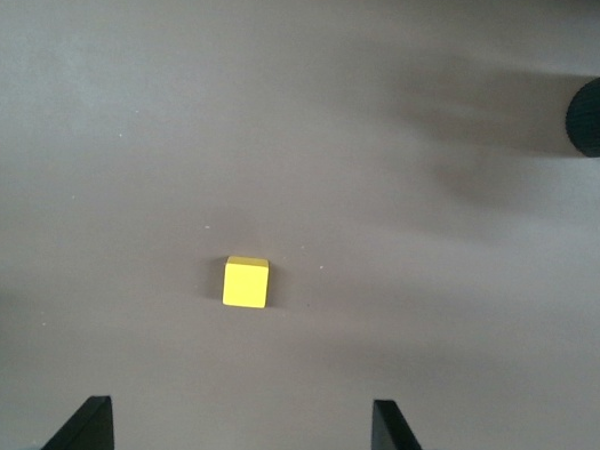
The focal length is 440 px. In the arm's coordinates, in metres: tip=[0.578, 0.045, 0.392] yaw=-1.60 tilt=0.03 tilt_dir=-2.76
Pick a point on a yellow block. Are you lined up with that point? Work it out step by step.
Yellow block: pixel (246, 273)
Where the gripper would land: (260, 250)
Offset right in the picture ~ -0.015 m
Offset up in the picture ~ -0.019 m
Picture right, in the arm's axes = (cos(yaw), sin(yaw)) = (cos(-1.60), sin(-1.60)) = (-0.029, -1.000)
Picture up, in the arm's axes = (-sin(yaw), cos(yaw)) = (1.000, -0.029)
Move = offset right * picture right + offset up * picture up = -0.015 * (-0.029, -1.000) + (-0.019) * (1.000, -0.029) = (-0.019, 0.016) m
Target = tip + move = (0.578, 0.045) + (-0.019, 0.016) = (0.559, 0.061) m
Length of the move = sqrt((-0.019)**2 + 0.016**2) = 0.025 m
Lined up (within 0.02 m)? 0.025 >= 0.02, so no
